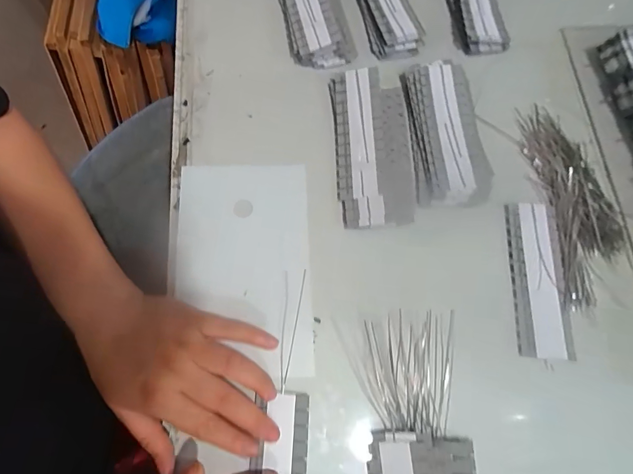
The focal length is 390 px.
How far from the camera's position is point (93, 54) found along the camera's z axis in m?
0.743

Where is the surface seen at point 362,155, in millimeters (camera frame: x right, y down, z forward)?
(36, -70, 347)

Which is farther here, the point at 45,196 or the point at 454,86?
the point at 454,86

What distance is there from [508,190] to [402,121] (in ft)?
0.354

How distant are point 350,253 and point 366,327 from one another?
6.2 cm

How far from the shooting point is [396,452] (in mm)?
277

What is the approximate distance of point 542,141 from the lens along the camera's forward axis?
0.381m

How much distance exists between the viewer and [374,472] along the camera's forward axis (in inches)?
10.90

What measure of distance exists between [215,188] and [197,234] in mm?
44

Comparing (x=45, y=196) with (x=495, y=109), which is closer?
(x=45, y=196)

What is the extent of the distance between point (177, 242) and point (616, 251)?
359 mm

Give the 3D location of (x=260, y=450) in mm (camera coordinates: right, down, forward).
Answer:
(-41, 151, 268)

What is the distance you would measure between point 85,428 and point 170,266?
0.176 metres

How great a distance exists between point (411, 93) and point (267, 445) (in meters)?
0.323

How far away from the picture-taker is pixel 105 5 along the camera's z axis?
2.194 feet

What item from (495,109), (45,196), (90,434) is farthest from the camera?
(495,109)

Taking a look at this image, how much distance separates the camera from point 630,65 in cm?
38.7

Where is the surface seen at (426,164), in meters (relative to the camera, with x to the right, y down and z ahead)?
(0.093, -0.063, 0.361)

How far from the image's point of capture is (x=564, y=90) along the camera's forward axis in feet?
1.296

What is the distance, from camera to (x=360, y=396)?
0.296 m

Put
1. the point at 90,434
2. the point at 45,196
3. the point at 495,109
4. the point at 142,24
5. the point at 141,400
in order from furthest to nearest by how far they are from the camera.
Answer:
the point at 142,24 > the point at 495,109 > the point at 90,434 > the point at 45,196 > the point at 141,400

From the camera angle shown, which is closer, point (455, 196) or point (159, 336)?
point (159, 336)

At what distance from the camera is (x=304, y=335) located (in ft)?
0.999
